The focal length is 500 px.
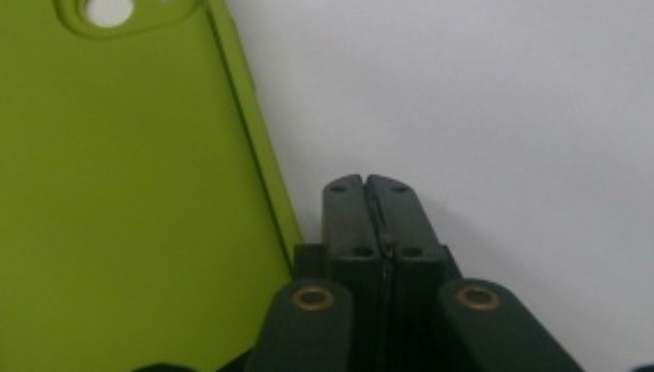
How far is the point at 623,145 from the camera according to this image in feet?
0.44

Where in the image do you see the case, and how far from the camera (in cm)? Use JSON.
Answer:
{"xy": [88, 212], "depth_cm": 11.4}

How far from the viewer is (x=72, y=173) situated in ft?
0.38

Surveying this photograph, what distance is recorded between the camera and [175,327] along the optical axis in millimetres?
98

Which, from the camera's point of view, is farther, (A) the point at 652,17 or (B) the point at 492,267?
(A) the point at 652,17

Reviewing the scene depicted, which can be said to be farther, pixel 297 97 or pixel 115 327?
pixel 297 97

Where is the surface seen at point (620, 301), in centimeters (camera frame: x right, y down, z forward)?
(7.2, 2.9, 12.3)

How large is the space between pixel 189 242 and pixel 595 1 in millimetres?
134

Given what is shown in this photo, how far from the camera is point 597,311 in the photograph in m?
0.12

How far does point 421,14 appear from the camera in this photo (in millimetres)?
139

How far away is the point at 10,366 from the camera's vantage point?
0.310 feet

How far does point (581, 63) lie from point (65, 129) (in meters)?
0.14

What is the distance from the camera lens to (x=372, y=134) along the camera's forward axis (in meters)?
0.13

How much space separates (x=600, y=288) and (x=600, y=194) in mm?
24

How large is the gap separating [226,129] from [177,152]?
1.3 centimetres

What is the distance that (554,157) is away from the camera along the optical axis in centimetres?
13.2

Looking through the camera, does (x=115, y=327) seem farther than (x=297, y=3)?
No

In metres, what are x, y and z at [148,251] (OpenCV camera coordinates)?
(-0.037, 0.013, 0.102)
